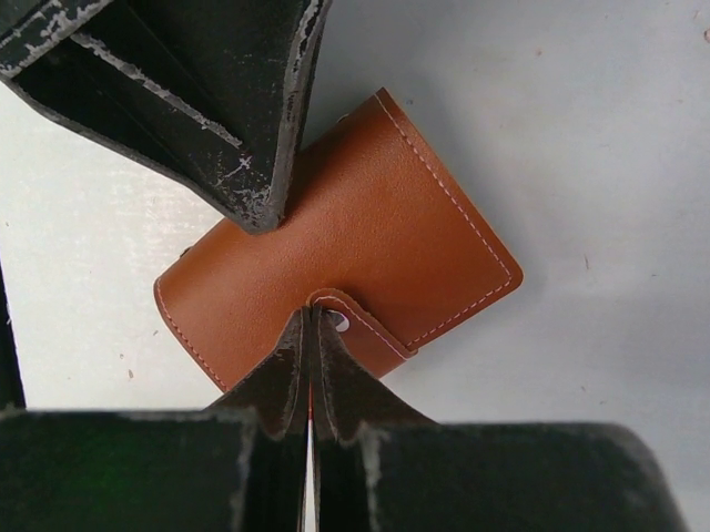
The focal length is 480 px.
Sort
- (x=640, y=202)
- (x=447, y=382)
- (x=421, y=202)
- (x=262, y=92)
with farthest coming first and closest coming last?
(x=447, y=382) → (x=640, y=202) → (x=421, y=202) → (x=262, y=92)

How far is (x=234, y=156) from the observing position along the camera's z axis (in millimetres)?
120

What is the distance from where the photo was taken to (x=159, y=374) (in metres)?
0.20

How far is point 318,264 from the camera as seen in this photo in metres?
0.15

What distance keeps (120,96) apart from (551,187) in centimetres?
13.1

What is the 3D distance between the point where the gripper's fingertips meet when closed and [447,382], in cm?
6.8

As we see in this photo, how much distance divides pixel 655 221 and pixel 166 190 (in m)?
0.17

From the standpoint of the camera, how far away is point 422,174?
5.46 inches

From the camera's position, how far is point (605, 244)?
0.17 metres

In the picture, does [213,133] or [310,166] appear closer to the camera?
[213,133]

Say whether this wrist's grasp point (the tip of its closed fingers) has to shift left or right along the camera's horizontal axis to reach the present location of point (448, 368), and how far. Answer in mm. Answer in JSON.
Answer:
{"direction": "right", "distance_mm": 49}

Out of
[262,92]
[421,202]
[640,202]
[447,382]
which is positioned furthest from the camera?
[447,382]

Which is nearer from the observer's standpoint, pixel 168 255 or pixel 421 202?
pixel 421 202

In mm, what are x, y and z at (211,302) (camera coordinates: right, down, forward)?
(-48, 12, 155)

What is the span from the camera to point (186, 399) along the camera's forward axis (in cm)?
20.1

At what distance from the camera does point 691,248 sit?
0.16 metres

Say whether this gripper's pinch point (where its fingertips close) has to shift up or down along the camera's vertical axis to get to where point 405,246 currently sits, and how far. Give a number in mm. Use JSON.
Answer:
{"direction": "up", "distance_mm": 23}

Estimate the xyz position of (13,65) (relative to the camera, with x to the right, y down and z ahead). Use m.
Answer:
(-0.064, -0.038, 0.084)

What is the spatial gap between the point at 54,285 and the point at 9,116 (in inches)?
2.67

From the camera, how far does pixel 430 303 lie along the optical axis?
0.15 metres

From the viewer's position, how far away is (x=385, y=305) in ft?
0.49

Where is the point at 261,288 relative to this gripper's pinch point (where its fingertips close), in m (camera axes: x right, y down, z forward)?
(-0.016, -0.010, 0.003)

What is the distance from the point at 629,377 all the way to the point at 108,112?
0.19 m

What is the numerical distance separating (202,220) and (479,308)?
0.337 feet

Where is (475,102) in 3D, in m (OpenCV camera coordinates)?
(0.038, -0.052, 0.156)

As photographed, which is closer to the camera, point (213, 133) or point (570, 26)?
point (213, 133)

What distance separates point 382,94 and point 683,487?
18.5 cm
